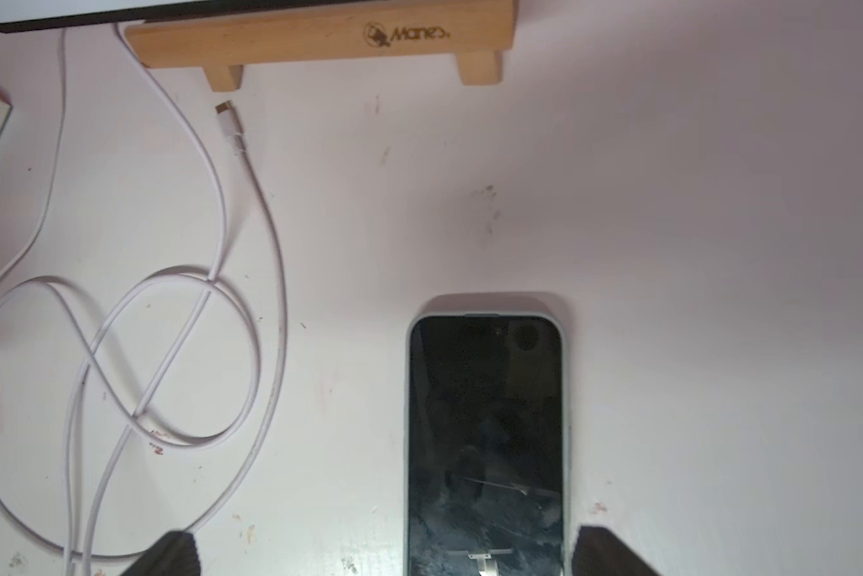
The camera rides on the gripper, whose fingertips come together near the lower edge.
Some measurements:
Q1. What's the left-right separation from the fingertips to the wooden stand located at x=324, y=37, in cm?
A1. 2.6 left

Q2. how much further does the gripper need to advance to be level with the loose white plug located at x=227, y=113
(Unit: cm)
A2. 22.6

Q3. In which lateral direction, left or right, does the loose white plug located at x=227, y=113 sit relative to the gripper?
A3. left

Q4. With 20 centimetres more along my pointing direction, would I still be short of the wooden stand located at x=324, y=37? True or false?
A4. False.

